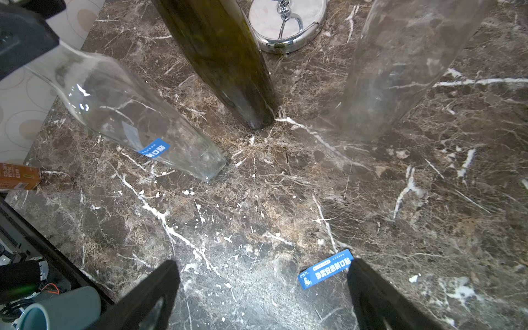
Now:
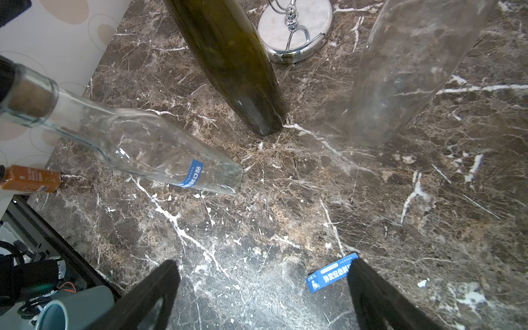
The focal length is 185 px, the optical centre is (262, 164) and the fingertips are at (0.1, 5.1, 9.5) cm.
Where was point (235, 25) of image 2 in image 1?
[222, 11]
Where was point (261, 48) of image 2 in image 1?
[251, 36]
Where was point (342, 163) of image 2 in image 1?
[335, 158]
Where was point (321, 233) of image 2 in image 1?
[314, 229]
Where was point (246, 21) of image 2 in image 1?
[235, 7]
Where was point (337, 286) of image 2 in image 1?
[329, 282]
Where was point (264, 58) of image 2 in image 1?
[255, 47]
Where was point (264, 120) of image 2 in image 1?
[255, 113]
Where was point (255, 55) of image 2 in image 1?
[244, 44]
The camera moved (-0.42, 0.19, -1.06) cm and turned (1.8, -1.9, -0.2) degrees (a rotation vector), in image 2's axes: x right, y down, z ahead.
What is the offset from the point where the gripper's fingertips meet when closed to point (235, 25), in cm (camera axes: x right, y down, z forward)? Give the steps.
Match in image 1: (222, 11)
Lens distortion: small
Without the rotation = (222, 11) rotated by (-1.8, 1.9, 0.2) degrees = (230, 21)
Shift in x = 230 - 235 = -5 px, too small to triangulate
Depth ≈ 15.9 cm
Right of the camera ≈ -2.4 cm
Down from the camera ≈ -11.1 cm
Offset = (right, down, depth) - fingertips = (-2.4, -11.1, 15.9) - (0.1, 5.1, 9.5) = (-2.5, -16.2, 6.4) cm
Would closing now pinch that exact spot? no
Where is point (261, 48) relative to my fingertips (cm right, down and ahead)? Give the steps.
Match in image 1: (251, 36)
Lens distortion: small
Without the rotation = (251, 36) rotated by (-1.8, 1.9, 0.2) degrees = (258, 45)
Shift in x = 258 - 261 = -3 px, too small to triangulate
Depth ≈ 19.5 cm
Right of the camera ≈ -0.2 cm
Down from the camera ≈ -11.4 cm
Offset = (right, down, depth) - fingertips = (-0.2, -11.4, 19.5) - (0.1, 5.1, 9.5) = (-0.3, -16.5, 10.0) cm
Would closing now pinch that exact spot? no
